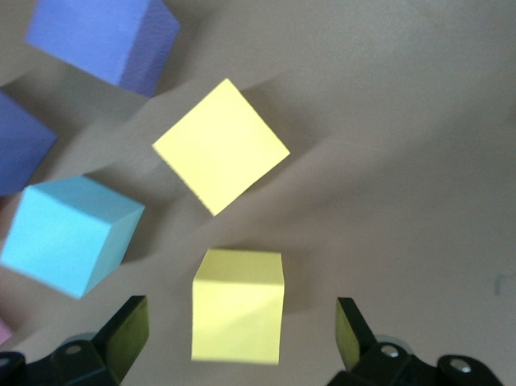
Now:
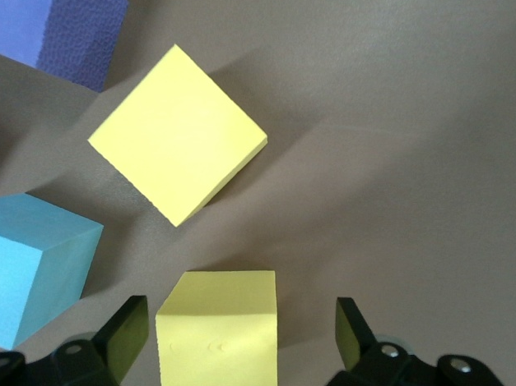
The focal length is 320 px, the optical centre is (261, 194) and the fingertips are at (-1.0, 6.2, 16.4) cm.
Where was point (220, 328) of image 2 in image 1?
[240, 293]
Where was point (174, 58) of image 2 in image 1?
[224, 88]
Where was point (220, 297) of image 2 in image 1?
[240, 270]
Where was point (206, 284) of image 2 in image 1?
[227, 259]
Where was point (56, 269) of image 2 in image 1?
[114, 240]
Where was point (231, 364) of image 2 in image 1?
[246, 323]
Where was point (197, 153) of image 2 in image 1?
[237, 163]
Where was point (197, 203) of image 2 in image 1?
[234, 199]
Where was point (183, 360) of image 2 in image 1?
[210, 316]
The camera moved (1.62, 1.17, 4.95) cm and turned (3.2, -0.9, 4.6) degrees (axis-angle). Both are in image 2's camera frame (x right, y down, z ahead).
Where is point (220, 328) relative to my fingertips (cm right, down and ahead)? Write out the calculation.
Same point in image 1: (240, 293)
Lens distortion: small
With the camera's turn undone = (240, 293) rotated by (-3.2, 0.9, -4.6) degrees = (254, 314)
Parallax in x = 254 - 220 = 34 px
Pixels from centre = 254 - 261 = -7 px
Depth = (focal length * move right - pixels from centre * move ahead) / parallax = (320 * 1.62 - (-7) * 4.95) / 34 = (518.4 - (-34.65)) / 34 = 553.05 / 34 = 16.3 cm
Right of the camera = (x - centre x) * depth / focal length = (220 - 261) * 16.3 / 320 = -2.1 cm
Down from the camera = (y - centre y) * depth / focal length = (328 - 194) * 16.3 / 320 = 6.8 cm
Offset = (right, down, depth) - fingertips = (-2.1, 6.8, 16.3) - (-1.0, 6.2, 16.4) = (-1.1, 0.6, -0.1) cm
Is that point where the fingertips would close? yes
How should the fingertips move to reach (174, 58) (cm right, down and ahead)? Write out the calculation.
Same point in image 1: (224, 88)
Lens distortion: small
With the camera's turn undone = (224, 88) rotated by (-3.2, 0.9, -4.6) degrees = (222, 111)
Parallax in y = 111 - 58 = 53 px
Pixels from centre = 111 - 194 = -83 px
Depth = (focal length * move down - pixels from centre * move ahead) / parallax = (320 * 1.17 - (-83) * 4.95) / 53 = (374.4 - (-410.85)) / 53 = 785.25 / 53 = 14.8 cm
Right of the camera = (x - centre x) * depth / focal length = (174 - 261) * 14.8 / 320 = -4.0 cm
Down from the camera = (y - centre y) * depth / focal length = (58 - 194) * 14.8 / 320 = -6.3 cm
Offset = (right, down, depth) - fingertips = (-4.0, -6.3, 14.8) - (-1.0, 6.2, 16.4) = (-3.0, -12.5, -1.6) cm
Is that point where the fingertips would close? no
